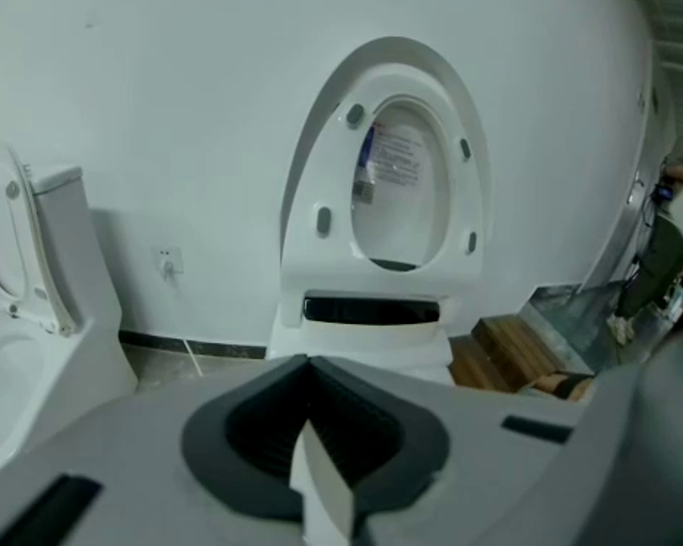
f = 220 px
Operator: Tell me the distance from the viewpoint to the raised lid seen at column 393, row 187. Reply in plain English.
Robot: Along the camera's viewing axis, the raised lid seen at column 393, row 187 is 40.9 cm out.
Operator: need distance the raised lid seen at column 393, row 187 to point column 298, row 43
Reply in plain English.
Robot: The distance separating the raised lid seen at column 393, row 187 and point column 298, row 43 is roughly 34.7 cm.
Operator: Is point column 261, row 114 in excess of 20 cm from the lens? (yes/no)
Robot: Yes
